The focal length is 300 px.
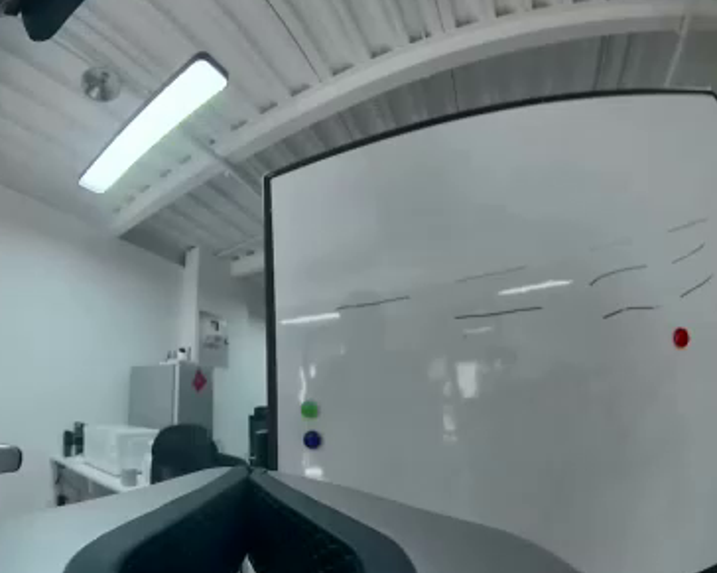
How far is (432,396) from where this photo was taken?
46.0cm

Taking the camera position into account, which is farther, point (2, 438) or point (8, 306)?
point (8, 306)

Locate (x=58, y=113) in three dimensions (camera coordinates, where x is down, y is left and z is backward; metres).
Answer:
(-1.261, 1.827, -1.177)

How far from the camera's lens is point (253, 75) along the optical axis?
5.220 feet

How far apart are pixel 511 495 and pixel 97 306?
2.919 m

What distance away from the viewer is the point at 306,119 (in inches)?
68.84

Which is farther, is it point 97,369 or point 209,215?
point 209,215

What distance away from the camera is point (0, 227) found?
3.979 ft

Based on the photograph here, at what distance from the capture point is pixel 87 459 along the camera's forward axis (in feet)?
3.877

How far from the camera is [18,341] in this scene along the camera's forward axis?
1209 mm

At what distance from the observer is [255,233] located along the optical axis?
320.8 centimetres

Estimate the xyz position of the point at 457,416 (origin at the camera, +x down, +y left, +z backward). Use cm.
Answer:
(19.0, -15.8, -44.2)

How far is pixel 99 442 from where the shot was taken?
3.945ft

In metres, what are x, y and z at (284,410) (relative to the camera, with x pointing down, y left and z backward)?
(0.222, 0.123, -0.493)

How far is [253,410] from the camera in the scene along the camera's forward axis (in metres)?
3.379

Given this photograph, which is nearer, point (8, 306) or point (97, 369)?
point (8, 306)

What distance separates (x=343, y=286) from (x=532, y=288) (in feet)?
1.040

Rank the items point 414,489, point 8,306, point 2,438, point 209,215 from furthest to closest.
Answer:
point 209,215 > point 8,306 > point 2,438 > point 414,489

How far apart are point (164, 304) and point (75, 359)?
1144 millimetres

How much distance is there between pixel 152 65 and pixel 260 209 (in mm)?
1695

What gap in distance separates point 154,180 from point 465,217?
2531mm

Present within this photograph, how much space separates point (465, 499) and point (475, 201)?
48.7 centimetres

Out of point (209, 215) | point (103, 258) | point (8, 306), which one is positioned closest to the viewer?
point (8, 306)
